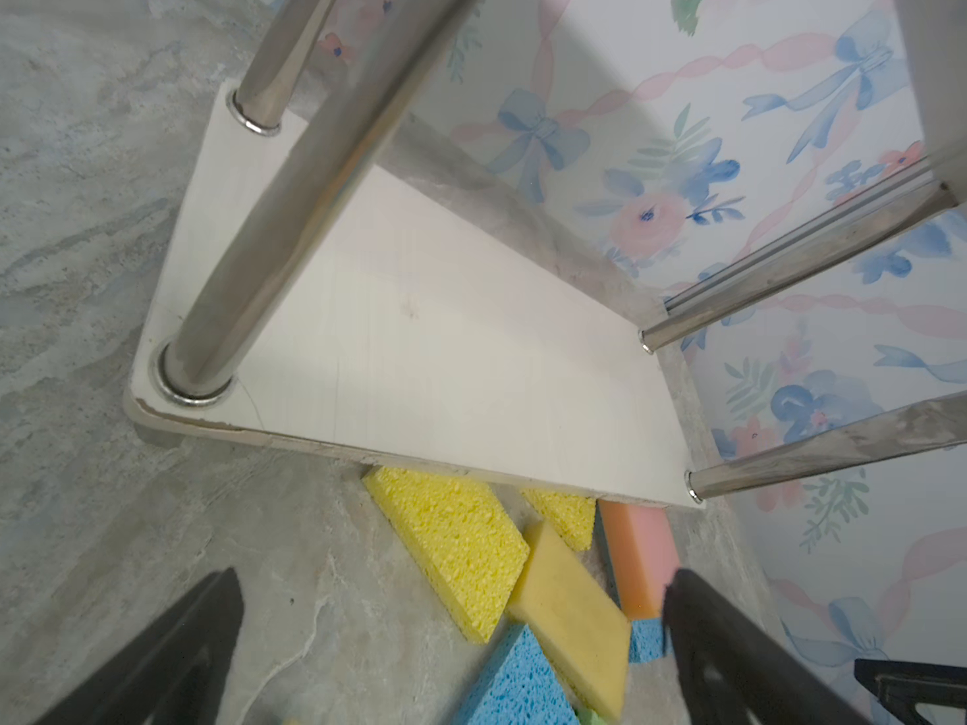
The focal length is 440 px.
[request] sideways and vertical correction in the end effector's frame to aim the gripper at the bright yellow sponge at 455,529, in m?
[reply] It's 0.002m right and 0.148m down.
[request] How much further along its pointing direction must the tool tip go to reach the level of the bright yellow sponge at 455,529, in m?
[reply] Estimated 0.144m.
